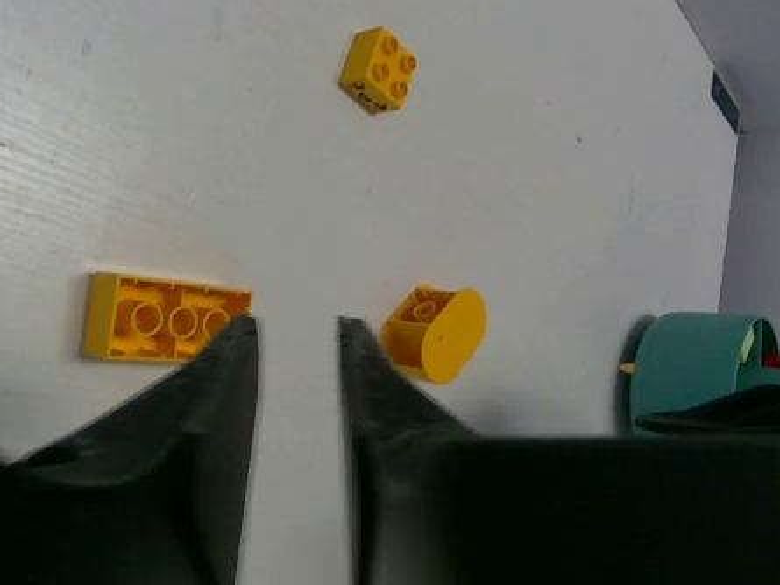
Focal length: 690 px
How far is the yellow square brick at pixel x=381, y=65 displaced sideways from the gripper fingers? Roughly 33 millimetres right for the yellow square brick at pixel x=381, y=65.
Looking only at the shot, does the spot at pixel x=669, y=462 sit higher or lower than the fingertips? The spot at pixel x=669, y=462 is lower in the shot.
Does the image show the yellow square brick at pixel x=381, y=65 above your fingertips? Yes.
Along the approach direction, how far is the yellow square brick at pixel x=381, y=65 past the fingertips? Roughly 213 millimetres ahead of the tips.
